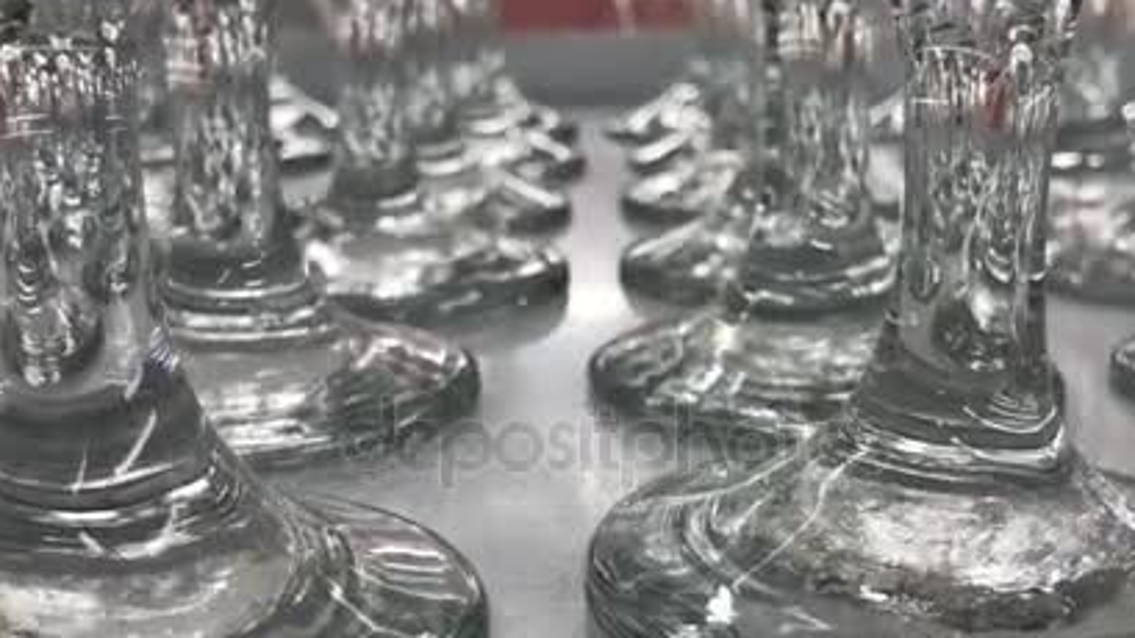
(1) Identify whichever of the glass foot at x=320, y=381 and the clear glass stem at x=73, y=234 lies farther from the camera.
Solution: the glass foot
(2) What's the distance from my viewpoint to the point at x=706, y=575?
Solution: 33.6 cm
